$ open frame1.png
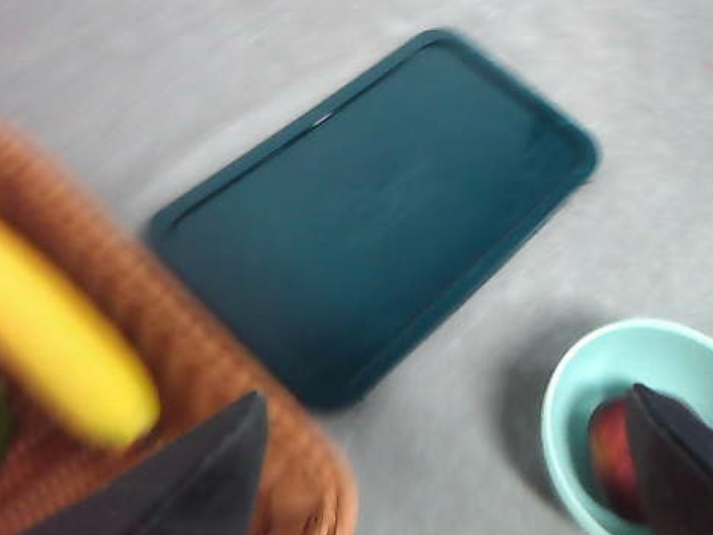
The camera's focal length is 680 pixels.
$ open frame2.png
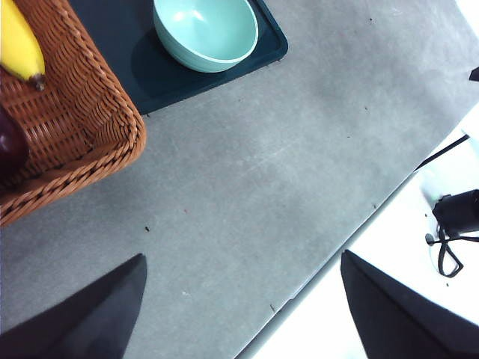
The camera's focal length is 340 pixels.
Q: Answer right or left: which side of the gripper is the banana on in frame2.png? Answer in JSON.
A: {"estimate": "left"}
